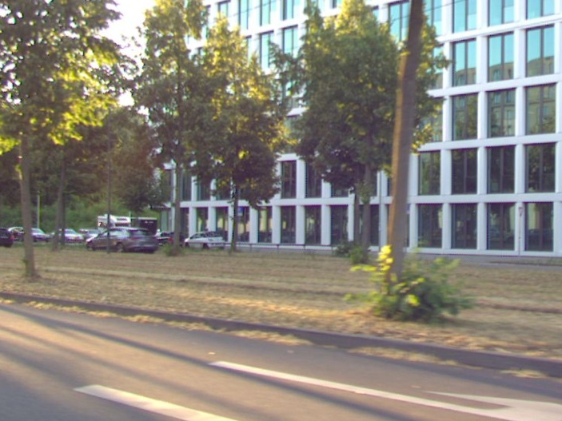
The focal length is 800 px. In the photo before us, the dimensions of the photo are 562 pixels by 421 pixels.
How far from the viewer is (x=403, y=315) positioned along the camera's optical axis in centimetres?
972

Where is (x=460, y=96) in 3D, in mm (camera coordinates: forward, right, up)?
(50032, 11480, 7100)

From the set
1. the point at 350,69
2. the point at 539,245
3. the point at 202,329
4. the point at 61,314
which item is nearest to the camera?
the point at 202,329

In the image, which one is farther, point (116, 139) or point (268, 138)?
point (268, 138)

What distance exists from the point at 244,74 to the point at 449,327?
3798cm

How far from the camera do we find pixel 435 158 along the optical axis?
51.6 m

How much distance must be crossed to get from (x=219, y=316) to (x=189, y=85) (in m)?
21.8

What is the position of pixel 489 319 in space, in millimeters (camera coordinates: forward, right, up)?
(11001, 2947, -1485)

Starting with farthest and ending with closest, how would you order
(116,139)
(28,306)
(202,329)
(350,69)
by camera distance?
1. (116,139)
2. (350,69)
3. (28,306)
4. (202,329)

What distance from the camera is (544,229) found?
151 feet

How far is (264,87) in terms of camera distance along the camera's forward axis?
45.9 m

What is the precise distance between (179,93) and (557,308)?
72.7 feet

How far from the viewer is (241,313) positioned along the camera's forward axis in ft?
36.7

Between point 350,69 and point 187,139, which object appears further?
point 187,139

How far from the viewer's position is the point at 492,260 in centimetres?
4686

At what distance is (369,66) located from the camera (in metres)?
24.9

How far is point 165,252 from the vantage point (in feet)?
106

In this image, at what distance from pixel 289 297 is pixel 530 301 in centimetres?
446

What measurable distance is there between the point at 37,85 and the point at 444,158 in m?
38.0

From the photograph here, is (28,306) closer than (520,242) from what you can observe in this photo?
Yes

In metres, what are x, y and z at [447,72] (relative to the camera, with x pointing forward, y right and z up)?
(25.17, 5.37, 4.32)

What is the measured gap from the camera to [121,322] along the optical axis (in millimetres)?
11507

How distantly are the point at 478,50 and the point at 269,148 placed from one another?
47.2 ft
